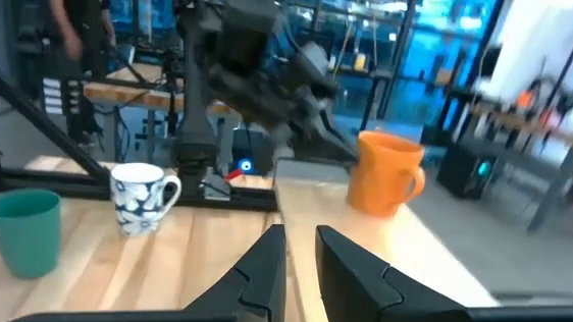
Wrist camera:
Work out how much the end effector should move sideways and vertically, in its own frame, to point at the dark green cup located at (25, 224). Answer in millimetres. left 313, down 133
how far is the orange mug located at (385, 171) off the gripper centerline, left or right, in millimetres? right 126
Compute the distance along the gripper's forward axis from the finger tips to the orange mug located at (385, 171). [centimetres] 30.0
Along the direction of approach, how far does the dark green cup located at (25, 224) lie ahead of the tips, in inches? 10.1
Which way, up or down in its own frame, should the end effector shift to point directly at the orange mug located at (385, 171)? down
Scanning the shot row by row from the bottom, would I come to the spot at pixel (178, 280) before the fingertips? yes
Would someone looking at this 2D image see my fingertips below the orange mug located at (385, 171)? yes
